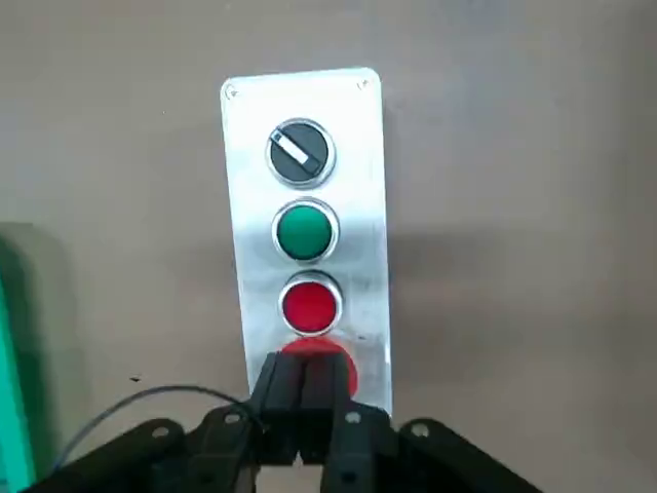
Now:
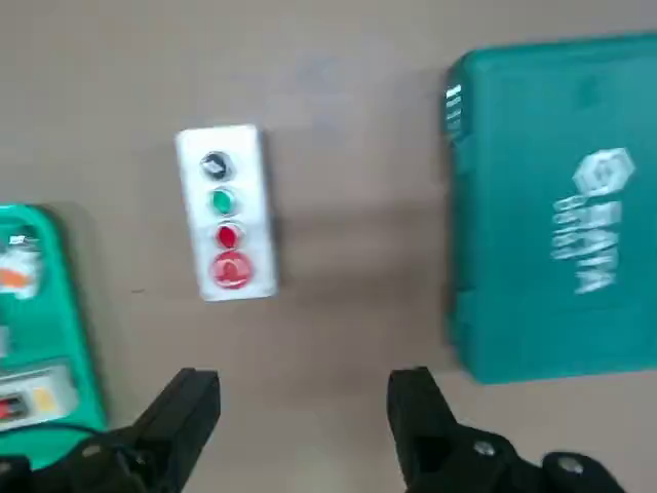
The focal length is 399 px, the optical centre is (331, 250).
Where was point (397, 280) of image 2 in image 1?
[599, 386]
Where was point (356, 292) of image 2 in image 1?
[520, 402]
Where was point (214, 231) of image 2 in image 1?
[284, 291]
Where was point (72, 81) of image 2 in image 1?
[45, 12]
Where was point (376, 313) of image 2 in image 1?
[552, 442]
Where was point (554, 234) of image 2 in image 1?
out of view
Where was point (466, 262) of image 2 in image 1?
out of view
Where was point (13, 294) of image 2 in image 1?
out of view
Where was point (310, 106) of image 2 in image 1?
[463, 59]
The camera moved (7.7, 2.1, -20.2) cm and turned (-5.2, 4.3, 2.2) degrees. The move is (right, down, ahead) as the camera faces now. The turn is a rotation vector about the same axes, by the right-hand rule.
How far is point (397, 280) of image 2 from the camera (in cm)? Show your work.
Same point in image 1: (599, 386)
Lens distortion: small
Without the rotation = (599, 386) rotated by (5.2, -4.3, -2.2) degrees = (556, 333)
Disparity in x = 556 - 397 = 159 px
Pixels from centre = 556 - 331 = 225 px
Depth = (focal length * move right - pixels from centre * move ahead) / disparity = (399 * 7.7 - 225 * (-20.2)) / 159 = (3072.3 - (-4545)) / 159 = 7617.3 / 159 = 47.9 cm
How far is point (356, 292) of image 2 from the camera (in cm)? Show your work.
Same point in image 1: (520, 402)
Lens distortion: small
Without the rotation = (520, 402) rotated by (5.2, -4.3, -2.2) degrees = (484, 351)
Disparity in x = 484 - 356 = 128 px
Pixels from centre = 484 - 331 = 153 px
Depth = (focal length * move right - pixels from centre * move ahead) / disparity = (399 * 7.7 - 153 * (-20.2)) / 128 = (3072.3 - (-3090.6)) / 128 = 6162.9 / 128 = 48.1 cm
